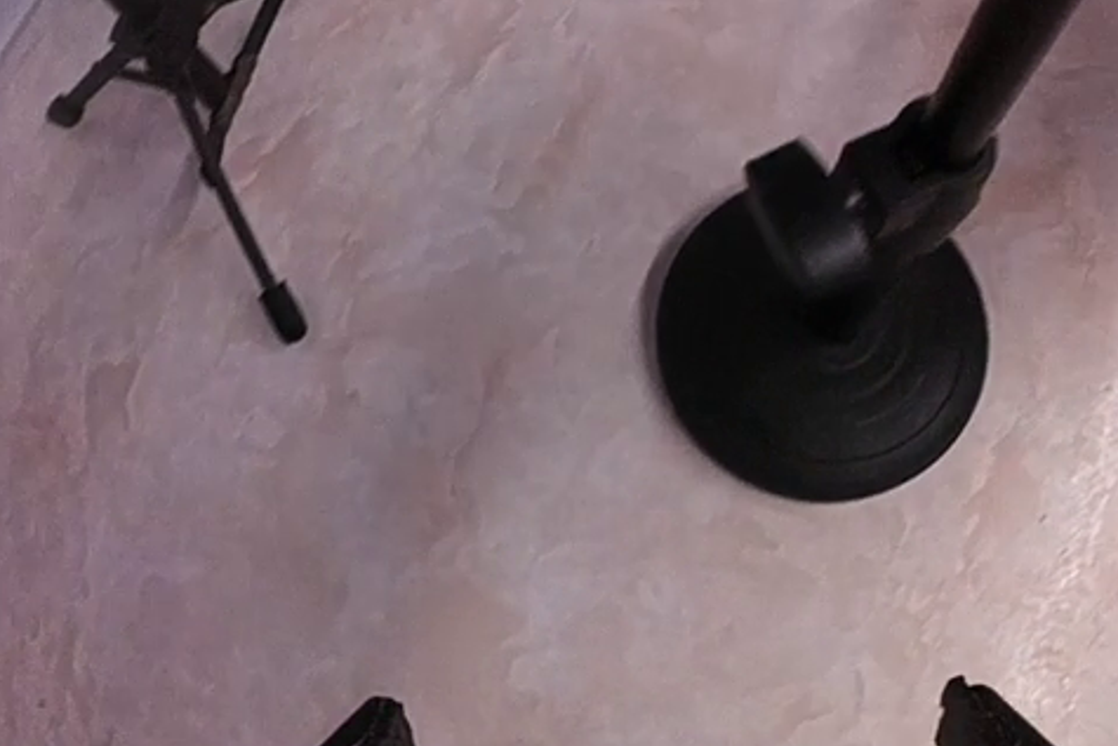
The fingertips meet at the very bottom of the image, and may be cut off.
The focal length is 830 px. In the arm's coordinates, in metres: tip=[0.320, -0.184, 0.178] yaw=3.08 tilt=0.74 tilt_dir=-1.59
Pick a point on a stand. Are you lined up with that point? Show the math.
Stand: at (824, 413)
Where the gripper would land, going straight down: (700, 628)
Offset right in the picture ≈ 0.042 m
Offset up in the picture ≈ 0.068 m
Picture right, in the arm's axes = (cos(yaw), sin(yaw)) = (cos(3.08), sin(3.08)) = (-0.998, 0.062)
Picture up, in the arm's axes = (-sin(yaw), cos(yaw)) = (-0.062, -0.998)
Move = offset right · picture right + offset up · picture up = 0.042 · (-0.998, 0.062) + 0.068 · (-0.062, -0.998) = (-0.046, -0.065) m
New position = tip + move = (0.320, -0.184) + (-0.046, -0.065) = (0.274, -0.249) m
Distance to move = √((-0.046)² + (-0.065)²) = 0.080 m
Lined up (within 0.02 m)? 0.080 ≥ 0.02, so no
